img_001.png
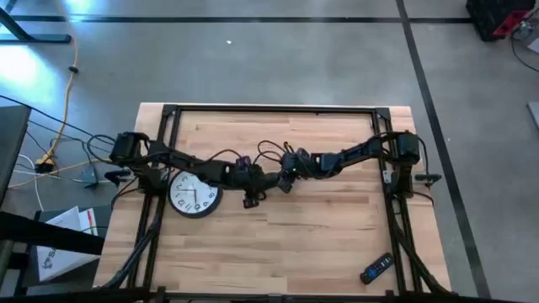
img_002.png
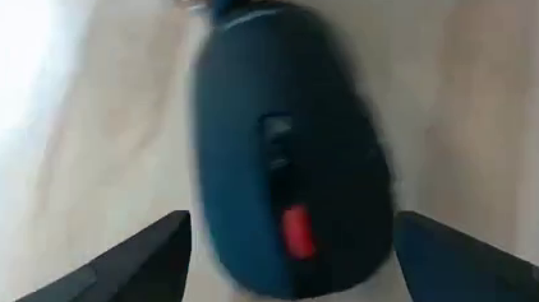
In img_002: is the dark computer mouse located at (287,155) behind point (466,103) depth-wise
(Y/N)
N
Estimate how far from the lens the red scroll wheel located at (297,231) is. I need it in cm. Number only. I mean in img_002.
12.1
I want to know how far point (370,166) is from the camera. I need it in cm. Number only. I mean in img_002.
12.5
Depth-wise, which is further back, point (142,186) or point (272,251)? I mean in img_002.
point (142,186)
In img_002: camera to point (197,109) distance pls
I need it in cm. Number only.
13.2
